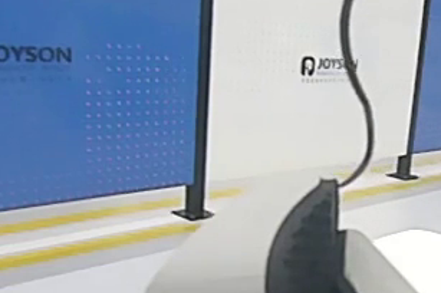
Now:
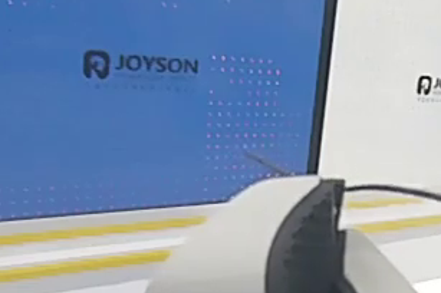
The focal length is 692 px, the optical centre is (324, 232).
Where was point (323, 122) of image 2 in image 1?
[208, 108]
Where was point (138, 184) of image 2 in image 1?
[19, 182]
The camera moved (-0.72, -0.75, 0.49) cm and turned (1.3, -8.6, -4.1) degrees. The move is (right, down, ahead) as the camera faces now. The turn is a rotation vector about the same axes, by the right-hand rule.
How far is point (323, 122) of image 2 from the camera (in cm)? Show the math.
In image 1: (208, 108)
Lens distortion: small
Corrected for the turn = (208, 108) rotated by (-1.3, 8.6, 4.1) degrees = (322, 121)
Disparity in x = 322 - 323 = -1 px, too small to triangulate
Depth by eye ≈ 263.2 cm
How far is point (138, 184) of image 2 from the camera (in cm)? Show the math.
In image 1: (19, 182)
Lens distortion: too large to triangulate
Depth by eye ≈ 217.8 cm
